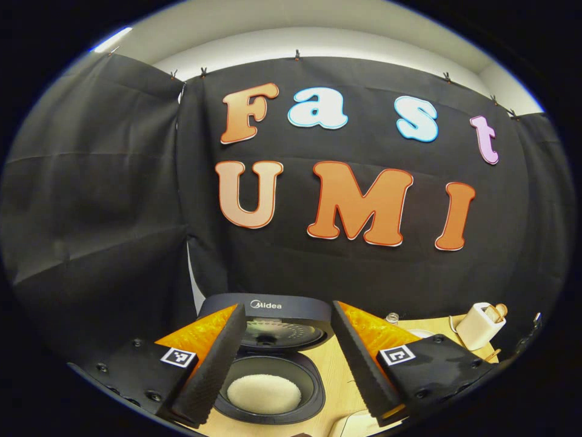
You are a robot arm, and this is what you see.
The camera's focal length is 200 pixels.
### Determine the additional camera distance of the spot at 231,81 over the spot at 401,216. (Unit: centimetres) Reply in plain English.
It's 10.4 cm deeper.

### Distance between the spot at 225,163 and the spot at 273,221 please
(Unit: centimetres) Reply in plain English.
It's about 38.3 cm.

### between the spot at 273,221 and the spot at 364,238 which is further from camera
Reply in plain English.
The spot at 273,221 lies farther out.

### Is the spot at 448,203 or is the spot at 225,163 the farther one from the camera? Reply in plain English.
The spot at 225,163 is the more distant one.

### Find the depth of the spot at 407,99. (Unit: centimetres) Reply in plain English.
About 55.8 cm.

### Estimate how far the spot at 448,203 lies from the spot at 364,238 in the physical scene. (Unit: centimetres) Reply in plain English.
approx 38.8 cm

